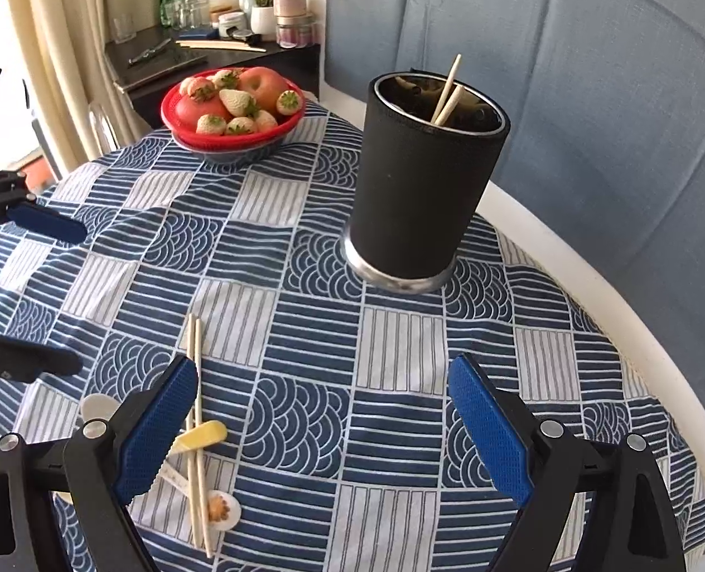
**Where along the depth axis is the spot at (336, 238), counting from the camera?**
about 33.6 centimeters

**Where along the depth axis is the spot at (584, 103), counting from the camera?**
about 25.1 centimeters

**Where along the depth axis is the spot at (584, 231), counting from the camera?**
about 33.3 centimeters

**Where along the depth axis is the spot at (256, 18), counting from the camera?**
about 47.4 centimeters

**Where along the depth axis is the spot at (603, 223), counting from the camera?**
about 30.4 centimeters

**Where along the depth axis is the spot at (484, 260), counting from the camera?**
about 34.1 centimeters

